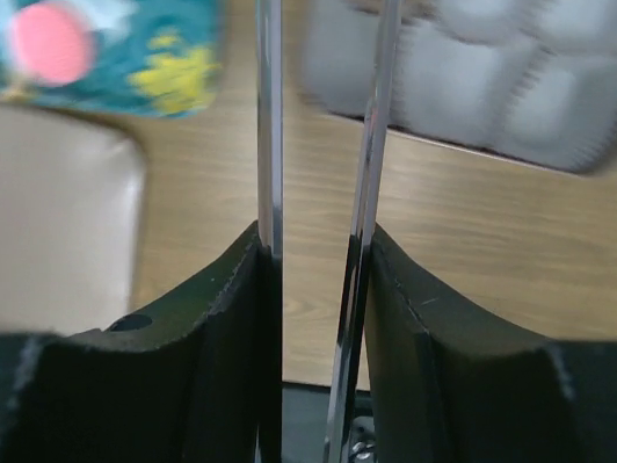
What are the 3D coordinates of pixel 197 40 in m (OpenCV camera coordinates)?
(-0.067, -0.116, 0.272)

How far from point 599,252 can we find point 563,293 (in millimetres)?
37

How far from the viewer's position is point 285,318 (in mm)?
332

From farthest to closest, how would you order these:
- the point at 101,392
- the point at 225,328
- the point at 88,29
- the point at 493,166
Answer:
the point at 493,166 → the point at 88,29 → the point at 225,328 → the point at 101,392

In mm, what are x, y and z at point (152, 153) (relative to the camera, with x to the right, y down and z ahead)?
(-102, -51, 298)

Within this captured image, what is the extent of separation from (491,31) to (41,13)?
0.263 m

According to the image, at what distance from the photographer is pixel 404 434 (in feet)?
0.198

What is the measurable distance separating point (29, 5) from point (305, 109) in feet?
0.573

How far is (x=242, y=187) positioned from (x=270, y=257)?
200 mm

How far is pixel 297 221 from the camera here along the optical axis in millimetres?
311

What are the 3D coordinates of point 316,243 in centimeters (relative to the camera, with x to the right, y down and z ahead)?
(0.5, 0.8, 31.5)

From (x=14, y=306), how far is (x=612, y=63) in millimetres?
424

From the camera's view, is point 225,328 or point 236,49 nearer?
point 225,328

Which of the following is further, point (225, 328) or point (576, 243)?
point (576, 243)

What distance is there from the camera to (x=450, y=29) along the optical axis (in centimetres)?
25.0

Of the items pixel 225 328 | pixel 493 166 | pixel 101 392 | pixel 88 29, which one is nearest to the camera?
pixel 101 392

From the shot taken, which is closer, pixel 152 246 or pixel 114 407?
pixel 114 407

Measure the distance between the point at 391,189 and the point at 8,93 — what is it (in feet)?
0.823

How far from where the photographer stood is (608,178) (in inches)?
11.76

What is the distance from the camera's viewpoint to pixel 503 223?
0.310m

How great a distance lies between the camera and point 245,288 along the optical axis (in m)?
0.094

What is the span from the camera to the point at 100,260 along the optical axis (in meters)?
0.320

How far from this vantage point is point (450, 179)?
301 mm
